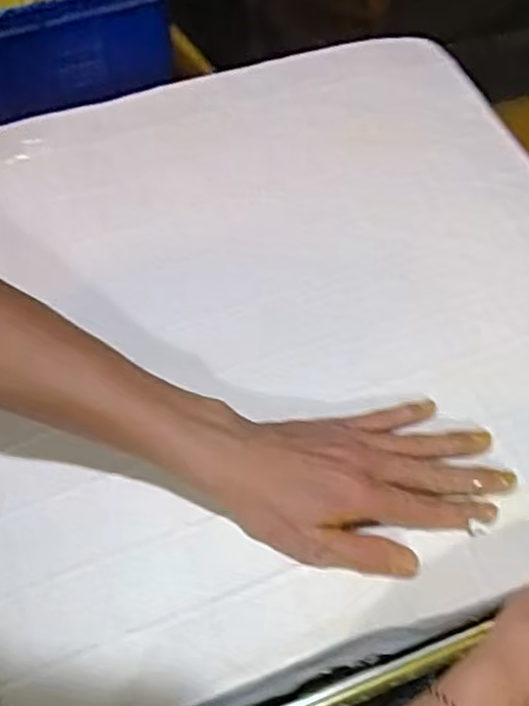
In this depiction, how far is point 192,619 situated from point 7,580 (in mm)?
114

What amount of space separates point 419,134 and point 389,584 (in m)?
0.388

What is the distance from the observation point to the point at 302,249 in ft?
1.877

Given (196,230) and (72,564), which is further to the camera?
(196,230)

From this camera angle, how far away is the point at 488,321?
1.667ft

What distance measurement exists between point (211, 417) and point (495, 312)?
0.231 meters

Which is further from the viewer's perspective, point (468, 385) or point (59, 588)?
point (468, 385)

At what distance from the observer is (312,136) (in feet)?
2.096

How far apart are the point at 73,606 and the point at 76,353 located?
0.487ft

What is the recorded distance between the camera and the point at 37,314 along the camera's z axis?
0.392 meters

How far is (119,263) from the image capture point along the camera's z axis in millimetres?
563

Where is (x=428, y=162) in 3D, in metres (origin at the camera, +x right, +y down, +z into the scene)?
(0.134, -0.150, 0.602)

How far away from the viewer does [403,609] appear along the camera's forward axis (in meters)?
0.391

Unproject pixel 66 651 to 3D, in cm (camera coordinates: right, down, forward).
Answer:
(-11.3, 17.0, 38.8)

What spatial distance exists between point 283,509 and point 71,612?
0.459 ft

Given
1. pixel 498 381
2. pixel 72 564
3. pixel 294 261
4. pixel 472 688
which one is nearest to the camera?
pixel 472 688

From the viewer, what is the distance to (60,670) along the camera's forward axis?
1.255 feet

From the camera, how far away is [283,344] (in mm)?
509

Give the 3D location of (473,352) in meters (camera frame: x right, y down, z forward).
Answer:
(0.145, 0.002, 0.493)

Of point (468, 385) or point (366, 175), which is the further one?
point (366, 175)

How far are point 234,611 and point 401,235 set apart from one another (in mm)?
316

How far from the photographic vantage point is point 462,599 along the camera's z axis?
1.293 ft

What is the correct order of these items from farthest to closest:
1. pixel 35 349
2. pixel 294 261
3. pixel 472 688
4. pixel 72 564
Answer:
1. pixel 294 261
2. pixel 72 564
3. pixel 35 349
4. pixel 472 688
